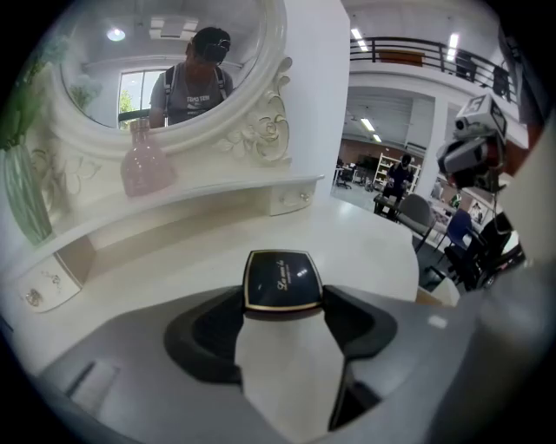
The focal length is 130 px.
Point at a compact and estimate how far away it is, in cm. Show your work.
Location: (281, 280)
Endpoints: (243, 281), (321, 281)
Size in pixels = 321 − 243 = 78 px
Actual size ≈ 5.9 cm
Distance from the camera = focal length × actual size ÷ size in pixels = 130 × 5.9 ÷ 78 = 9.8 cm
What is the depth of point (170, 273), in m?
0.145
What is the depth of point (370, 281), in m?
0.166
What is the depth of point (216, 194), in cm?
29.1
